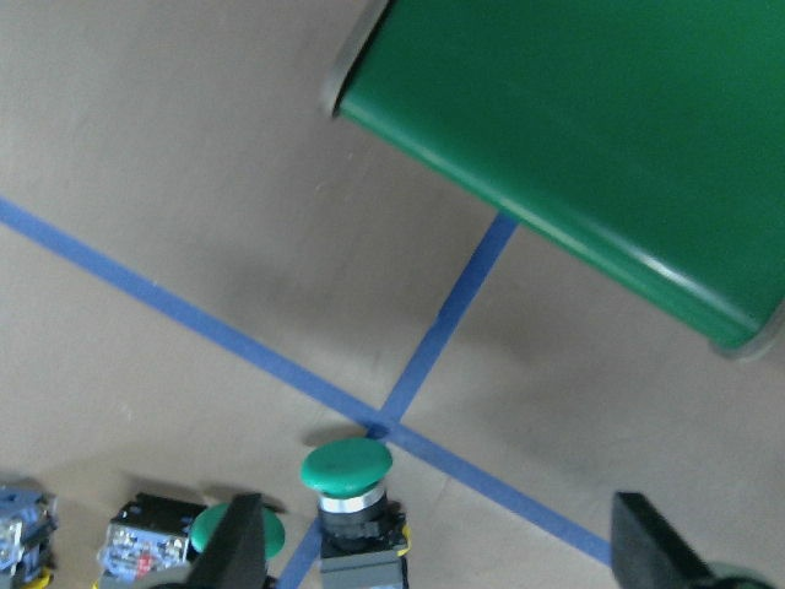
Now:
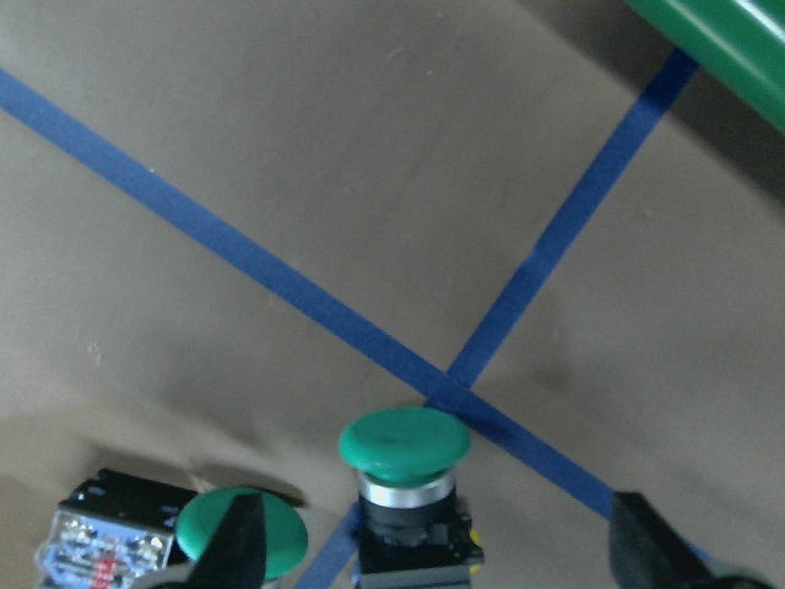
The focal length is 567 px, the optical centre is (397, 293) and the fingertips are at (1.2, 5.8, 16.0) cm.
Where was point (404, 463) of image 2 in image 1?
[343, 481]
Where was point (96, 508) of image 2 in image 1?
[135, 521]
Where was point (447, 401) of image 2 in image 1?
[382, 432]
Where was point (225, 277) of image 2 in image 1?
[213, 353]
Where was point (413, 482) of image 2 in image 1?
[352, 494]
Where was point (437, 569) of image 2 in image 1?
[374, 554]
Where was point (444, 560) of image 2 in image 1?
[379, 547]
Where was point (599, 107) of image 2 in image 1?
[474, 213]
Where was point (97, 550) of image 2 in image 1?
[138, 550]
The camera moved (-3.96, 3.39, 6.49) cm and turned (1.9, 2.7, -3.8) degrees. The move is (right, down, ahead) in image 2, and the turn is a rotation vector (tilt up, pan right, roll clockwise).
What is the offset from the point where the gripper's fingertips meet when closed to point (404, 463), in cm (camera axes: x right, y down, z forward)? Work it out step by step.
Same point in image 1: (343, 481)
Lens distortion: small
With the camera's turn undone = (343, 481) rotated by (-1.9, -2.7, 3.8) degrees = (302, 498)
Parallax in x = 302 - 404 = -102 px
Pixels from centre = 302 - 397 = -95 px
Depth = (focal length * move right - pixels from centre * move ahead) / parallax = (567 * (-3.96) - (-95) * 6.49) / (-102) = (-2245.32 - (-616.55)) / (-102) = -1628.77 / (-102) = 16.0 cm
Right of the camera = (x - centre x) * depth / focal length = (404 - 397) * 16.0 / 567 = 0.2 cm
Down from the camera = (y - centre y) * depth / focal length = (463 - 293) * 16.0 / 567 = 4.8 cm
From the fingertips = (right, down, depth) - fingertips = (0.2, 4.8, 16.0) - (1.2, 5.8, 16.0) = (-1.0, -1.0, 0.0) cm
Between the fingers? maybe
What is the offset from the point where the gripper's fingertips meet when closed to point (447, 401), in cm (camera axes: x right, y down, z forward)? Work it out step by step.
Same point in image 1: (382, 432)
Lens distortion: small
With the camera's turn undone = (382, 432) rotated by (-1.9, -2.7, 3.8) degrees = (345, 450)
Parallax in x = 345 - 447 = -102 px
Pixels from centre = 345 - 397 = -52 px
Depth = (focal length * move right - pixels from centre * move ahead) / parallax = (567 * (-3.96) - (-52) * 6.49) / (-102) = (-2245.32 - (-337.48)) / (-102) = -1907.84 / (-102) = 18.7 cm
Right of the camera = (x - centre x) * depth / focal length = (447 - 397) * 18.7 / 567 = 1.6 cm
Down from the camera = (y - centre y) * depth / focal length = (401 - 293) * 18.7 / 567 = 3.6 cm
From the fingertips = (right, down, depth) - fingertips = (1.6, 3.6, 18.7) - (1.2, 5.8, 16.0) = (0.4, -2.2, 2.7) cm
Between the fingers? no
